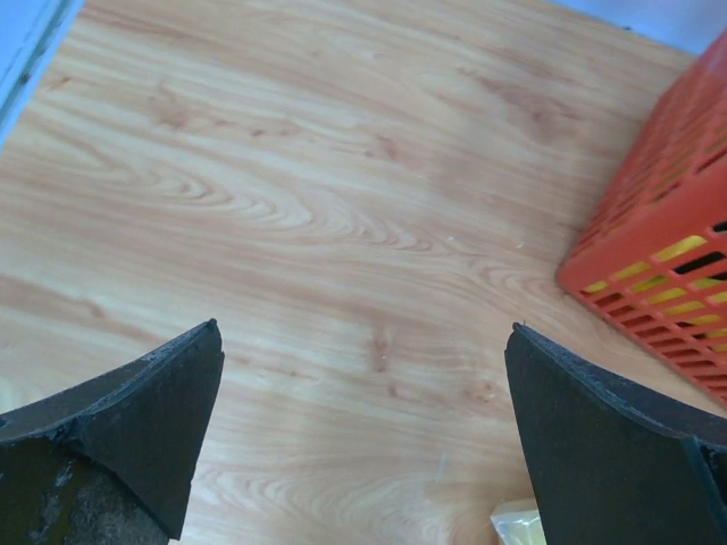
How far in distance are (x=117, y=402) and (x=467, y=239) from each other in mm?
368

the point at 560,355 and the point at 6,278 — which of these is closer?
the point at 560,355

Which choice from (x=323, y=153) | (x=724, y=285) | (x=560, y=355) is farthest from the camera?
(x=323, y=153)

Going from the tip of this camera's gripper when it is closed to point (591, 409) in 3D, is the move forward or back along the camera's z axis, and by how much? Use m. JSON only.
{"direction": "back", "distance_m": 0.056}

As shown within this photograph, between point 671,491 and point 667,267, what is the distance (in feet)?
0.93

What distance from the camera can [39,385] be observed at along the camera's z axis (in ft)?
1.09

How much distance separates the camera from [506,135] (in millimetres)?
466

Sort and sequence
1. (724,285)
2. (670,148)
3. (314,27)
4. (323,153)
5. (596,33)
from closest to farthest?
(724,285) < (670,148) < (323,153) < (314,27) < (596,33)

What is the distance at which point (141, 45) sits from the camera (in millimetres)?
423

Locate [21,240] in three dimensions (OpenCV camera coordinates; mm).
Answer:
(-250, -24, 358)

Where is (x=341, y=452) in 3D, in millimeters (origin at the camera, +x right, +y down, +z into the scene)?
(-16, 131, 354)

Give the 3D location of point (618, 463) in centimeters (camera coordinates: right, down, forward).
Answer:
(4.4, 3.3, 8.3)

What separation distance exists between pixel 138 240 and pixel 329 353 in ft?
0.56

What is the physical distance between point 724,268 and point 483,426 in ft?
0.64

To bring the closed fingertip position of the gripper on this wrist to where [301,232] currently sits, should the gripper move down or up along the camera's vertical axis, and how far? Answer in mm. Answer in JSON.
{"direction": "up", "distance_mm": 52}

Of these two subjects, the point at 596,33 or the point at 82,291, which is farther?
the point at 596,33

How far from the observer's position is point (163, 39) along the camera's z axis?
0.43 m

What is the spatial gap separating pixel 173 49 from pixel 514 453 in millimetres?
441

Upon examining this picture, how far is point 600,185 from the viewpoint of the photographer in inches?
18.48

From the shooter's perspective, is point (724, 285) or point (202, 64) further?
point (202, 64)

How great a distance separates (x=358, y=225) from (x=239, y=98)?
153 millimetres

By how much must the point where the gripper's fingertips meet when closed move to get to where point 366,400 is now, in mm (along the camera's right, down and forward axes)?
(2, 77, 220)

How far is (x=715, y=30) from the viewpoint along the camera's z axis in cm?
52.9

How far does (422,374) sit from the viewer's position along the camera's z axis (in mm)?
382

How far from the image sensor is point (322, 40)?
46.0cm

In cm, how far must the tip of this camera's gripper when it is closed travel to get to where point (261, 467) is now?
23.7

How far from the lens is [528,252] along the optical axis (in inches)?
17.04
